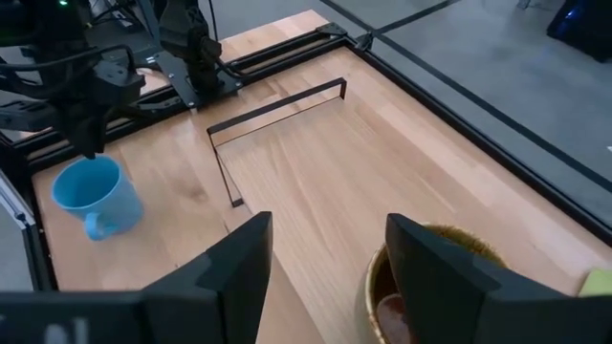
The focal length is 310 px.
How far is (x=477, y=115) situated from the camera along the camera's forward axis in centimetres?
186.9

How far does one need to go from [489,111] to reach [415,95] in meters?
1.50

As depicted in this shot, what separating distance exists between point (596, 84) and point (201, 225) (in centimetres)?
270.8

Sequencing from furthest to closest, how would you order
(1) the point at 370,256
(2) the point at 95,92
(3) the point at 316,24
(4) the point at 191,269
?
(3) the point at 316,24 → (2) the point at 95,92 → (1) the point at 370,256 → (4) the point at 191,269

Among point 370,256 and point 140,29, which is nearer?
point 370,256

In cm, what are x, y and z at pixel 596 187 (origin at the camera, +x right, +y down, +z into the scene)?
(148.7, 8.3, 157.7)

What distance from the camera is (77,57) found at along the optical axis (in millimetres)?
350

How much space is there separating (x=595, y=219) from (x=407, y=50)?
78.71 inches

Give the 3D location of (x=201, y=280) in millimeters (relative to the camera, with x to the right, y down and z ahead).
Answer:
(-20, 21, 61)

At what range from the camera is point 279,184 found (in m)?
0.37

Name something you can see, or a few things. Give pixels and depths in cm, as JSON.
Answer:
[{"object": "brown mug", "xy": [386, 298], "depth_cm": 28.4}]

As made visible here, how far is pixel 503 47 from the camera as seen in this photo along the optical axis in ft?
7.51

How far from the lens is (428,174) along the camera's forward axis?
0.56 meters

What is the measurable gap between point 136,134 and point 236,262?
0.62m

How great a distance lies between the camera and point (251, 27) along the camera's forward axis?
2351 millimetres

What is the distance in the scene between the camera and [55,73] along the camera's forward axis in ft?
1.14

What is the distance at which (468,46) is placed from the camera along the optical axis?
2287mm

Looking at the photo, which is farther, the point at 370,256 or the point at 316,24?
the point at 316,24
